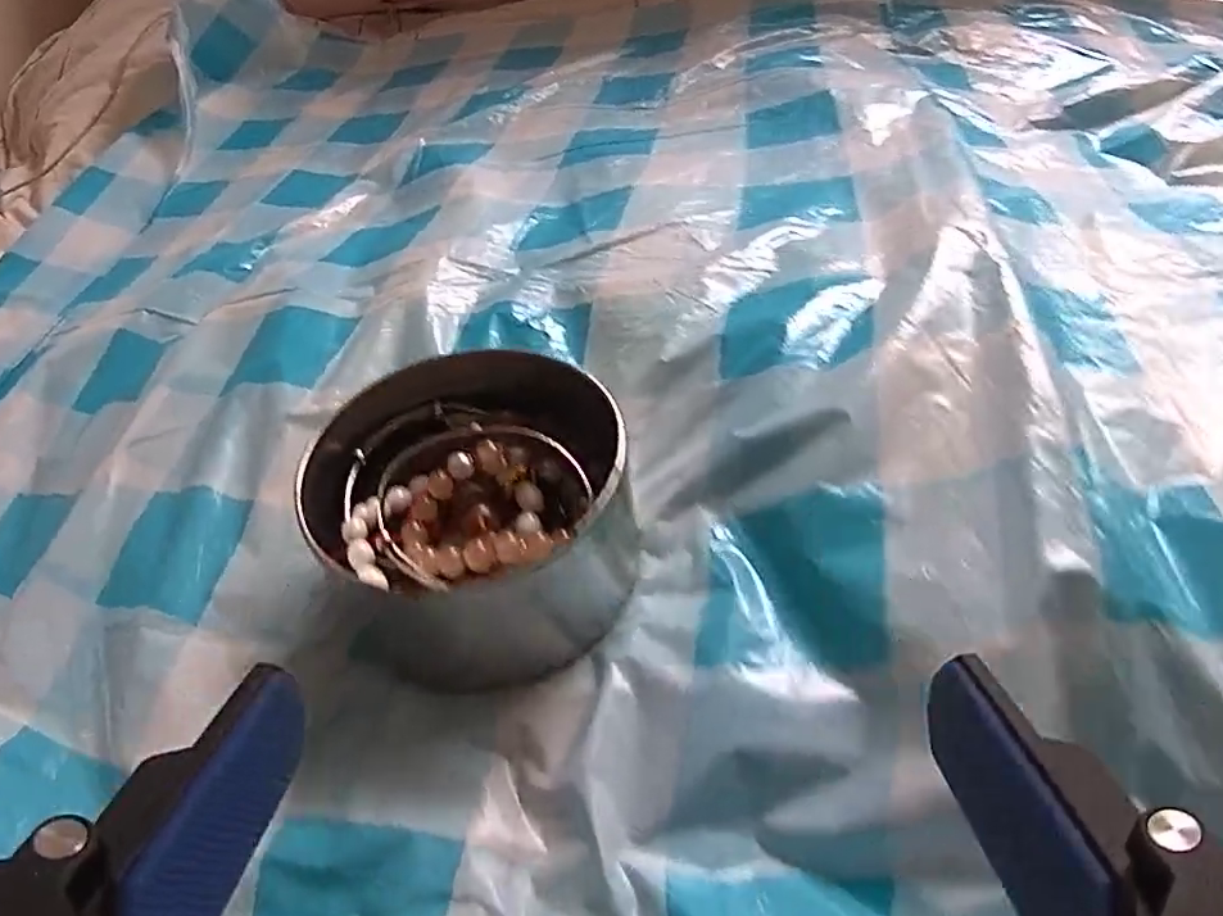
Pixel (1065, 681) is 2.6 centimetres above the bed.
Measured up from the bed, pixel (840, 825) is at 0.0 centimetres.
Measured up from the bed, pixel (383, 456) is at 1.5 centimetres.
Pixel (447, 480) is 1.9 centimetres above the bed.
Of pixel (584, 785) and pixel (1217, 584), pixel (584, 785) is lower.
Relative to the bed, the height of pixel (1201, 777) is 1.8 centimetres.
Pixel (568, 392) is 2.7 centimetres above the bed.
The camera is 18.5 centimetres above the bed.
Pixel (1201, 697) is 2.7 centimetres above the bed.
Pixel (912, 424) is 2.2 centimetres above the bed.
